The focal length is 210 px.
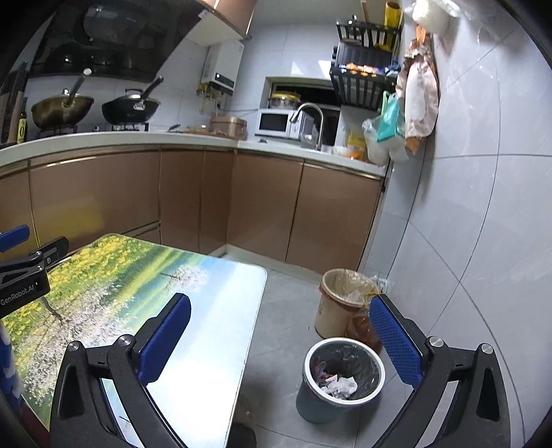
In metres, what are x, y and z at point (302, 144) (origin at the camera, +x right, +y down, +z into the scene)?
(0.176, -0.731, 1.615)

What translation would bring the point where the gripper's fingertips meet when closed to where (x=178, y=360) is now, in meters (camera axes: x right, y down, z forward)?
(-0.163, 0.163, 0.137)

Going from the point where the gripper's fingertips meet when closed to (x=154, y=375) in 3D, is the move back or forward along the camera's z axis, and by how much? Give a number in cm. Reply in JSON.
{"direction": "back", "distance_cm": 6.7}

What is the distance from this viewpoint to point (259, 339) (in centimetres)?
87.5

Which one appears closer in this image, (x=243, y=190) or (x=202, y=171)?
(x=202, y=171)

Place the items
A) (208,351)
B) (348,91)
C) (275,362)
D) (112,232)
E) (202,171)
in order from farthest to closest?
(348,91) > (202,171) > (275,362) > (112,232) > (208,351)

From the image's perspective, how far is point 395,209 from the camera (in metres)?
0.900

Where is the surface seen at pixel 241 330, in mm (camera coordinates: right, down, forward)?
(-72, 176, 361)

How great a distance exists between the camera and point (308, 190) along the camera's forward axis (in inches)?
47.15

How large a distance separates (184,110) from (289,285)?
5.029 feet

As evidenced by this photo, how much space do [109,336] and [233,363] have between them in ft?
0.762

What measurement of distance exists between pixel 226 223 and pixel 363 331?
110.2 centimetres

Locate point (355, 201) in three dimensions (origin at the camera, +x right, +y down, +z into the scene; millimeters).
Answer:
(419, -187, 1123)

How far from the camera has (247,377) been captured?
0.676 m

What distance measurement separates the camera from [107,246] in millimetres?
510

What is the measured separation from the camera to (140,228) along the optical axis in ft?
2.482

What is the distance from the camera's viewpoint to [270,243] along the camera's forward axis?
1.391 metres

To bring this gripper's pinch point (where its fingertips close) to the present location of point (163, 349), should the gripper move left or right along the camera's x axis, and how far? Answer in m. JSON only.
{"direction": "left", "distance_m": 0.053}

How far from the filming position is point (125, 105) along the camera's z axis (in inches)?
24.74

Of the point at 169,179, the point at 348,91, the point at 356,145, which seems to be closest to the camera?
the point at 169,179

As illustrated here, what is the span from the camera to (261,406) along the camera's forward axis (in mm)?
563

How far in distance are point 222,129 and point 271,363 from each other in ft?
5.478

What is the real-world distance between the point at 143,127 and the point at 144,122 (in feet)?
0.098

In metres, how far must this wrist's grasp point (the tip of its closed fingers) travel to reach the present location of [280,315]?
0.995

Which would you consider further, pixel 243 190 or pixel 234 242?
pixel 234 242

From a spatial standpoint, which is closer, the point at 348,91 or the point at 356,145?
the point at 348,91

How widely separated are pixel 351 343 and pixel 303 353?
1.029 feet
